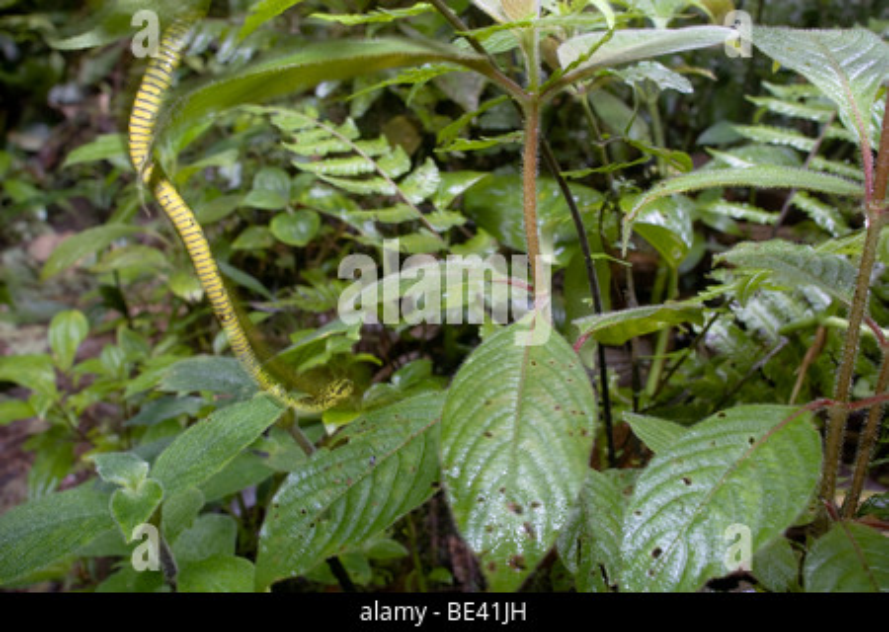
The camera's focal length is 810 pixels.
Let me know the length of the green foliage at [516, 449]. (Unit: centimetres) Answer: Roughly 13.3 cm
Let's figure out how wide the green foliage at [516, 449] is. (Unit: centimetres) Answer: Roughly 7.1 cm
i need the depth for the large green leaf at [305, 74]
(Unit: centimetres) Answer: Roughly 35.1 cm
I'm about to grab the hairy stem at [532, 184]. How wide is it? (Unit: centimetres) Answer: Roughly 0.8 cm
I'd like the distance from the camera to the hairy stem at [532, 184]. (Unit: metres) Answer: Roughly 0.470 m
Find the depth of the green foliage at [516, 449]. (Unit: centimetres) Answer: Roughly 39.4 cm
